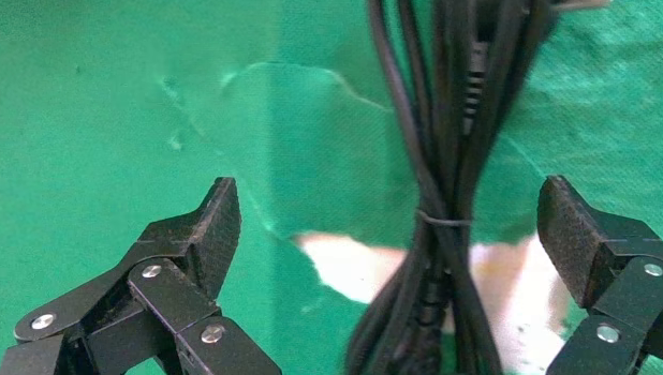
Which one is farther, camera-wise: pixel (0, 133) or pixel (159, 231)? Answer: pixel (0, 133)
Can you tell how far pixel (69, 282) is from the camera? I need it in cm. Digits only. Answer: 30
Pick the nearer of pixel (395, 154) and pixel (614, 260). Answer: pixel (614, 260)
What distance is there between pixel (181, 246) and pixel (395, 154)? I need it in cm. Digits only. Answer: 12
Distance of pixel (42, 108) from the lens? I need it in cm. Digits only. Answer: 28
Where along the depth axis is pixel (181, 246), counting from the camera? I need it in cm. Digits only. Answer: 12
